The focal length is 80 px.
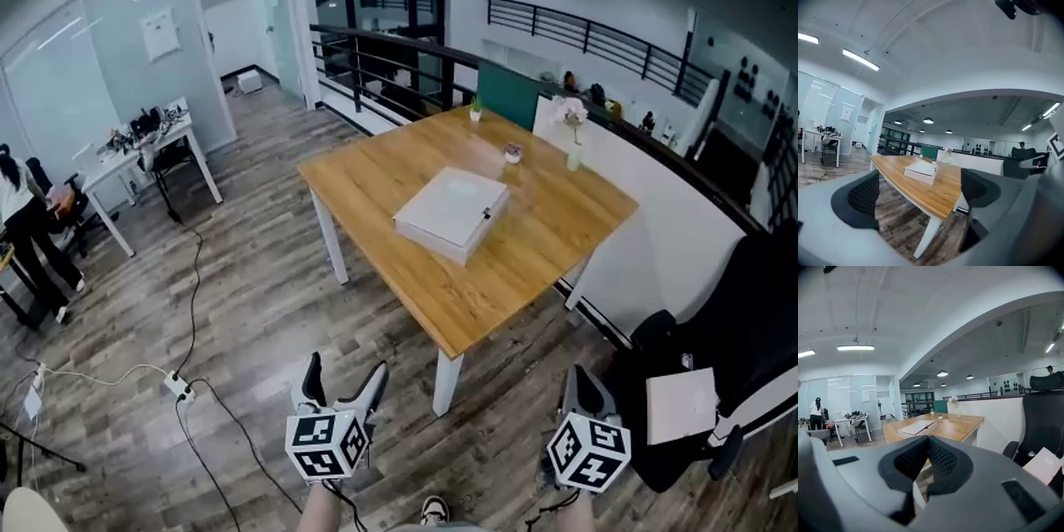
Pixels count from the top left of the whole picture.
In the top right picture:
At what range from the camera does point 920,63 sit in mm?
2224

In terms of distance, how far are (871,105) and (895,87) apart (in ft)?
9.369

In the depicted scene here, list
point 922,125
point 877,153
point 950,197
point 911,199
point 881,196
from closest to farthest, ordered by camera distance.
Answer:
point 911,199, point 950,197, point 881,196, point 877,153, point 922,125

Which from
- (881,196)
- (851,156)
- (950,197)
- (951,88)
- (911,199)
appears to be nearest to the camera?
(911,199)

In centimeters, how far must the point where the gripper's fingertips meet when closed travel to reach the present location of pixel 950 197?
44.0

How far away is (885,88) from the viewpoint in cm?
285.8

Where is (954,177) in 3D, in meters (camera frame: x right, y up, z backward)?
(0.239, -0.433, -0.706)

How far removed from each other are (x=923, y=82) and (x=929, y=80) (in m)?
0.259

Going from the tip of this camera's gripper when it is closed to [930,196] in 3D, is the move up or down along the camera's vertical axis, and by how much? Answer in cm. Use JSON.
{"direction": "down", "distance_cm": 30.0}

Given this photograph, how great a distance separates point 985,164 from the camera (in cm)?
96.9

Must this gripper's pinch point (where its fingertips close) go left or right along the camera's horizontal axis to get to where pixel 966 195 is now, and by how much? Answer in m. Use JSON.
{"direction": "right", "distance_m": 0.062}

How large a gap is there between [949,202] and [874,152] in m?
3.489

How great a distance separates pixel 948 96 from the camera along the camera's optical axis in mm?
1655

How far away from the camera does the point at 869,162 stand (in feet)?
6.913

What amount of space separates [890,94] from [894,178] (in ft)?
12.406

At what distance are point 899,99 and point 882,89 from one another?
41.16 inches

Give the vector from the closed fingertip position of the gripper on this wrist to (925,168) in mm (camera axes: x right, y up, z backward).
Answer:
(-32, -252, -516)

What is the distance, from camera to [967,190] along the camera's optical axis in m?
0.095

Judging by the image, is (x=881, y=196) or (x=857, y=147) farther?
(x=857, y=147)

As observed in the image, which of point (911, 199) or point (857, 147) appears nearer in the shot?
point (911, 199)

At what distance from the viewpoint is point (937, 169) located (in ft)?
2.274

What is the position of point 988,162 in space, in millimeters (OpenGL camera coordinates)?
(807, -408, -962)

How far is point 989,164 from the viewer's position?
0.939 m

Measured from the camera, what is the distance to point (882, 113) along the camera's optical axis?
297.9 centimetres

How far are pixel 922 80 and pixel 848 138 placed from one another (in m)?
3.287

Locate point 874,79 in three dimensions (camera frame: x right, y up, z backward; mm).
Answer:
(-2293, 2283, -2384)

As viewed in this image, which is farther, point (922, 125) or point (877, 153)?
point (922, 125)
